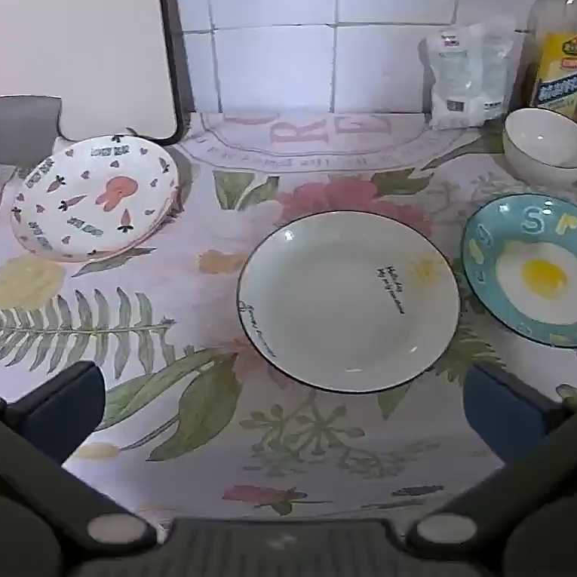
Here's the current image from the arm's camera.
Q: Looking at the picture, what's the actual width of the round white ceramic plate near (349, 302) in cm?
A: 20.6
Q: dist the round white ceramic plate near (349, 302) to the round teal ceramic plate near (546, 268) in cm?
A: 22.0
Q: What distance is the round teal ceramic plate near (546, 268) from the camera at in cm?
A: 55.8
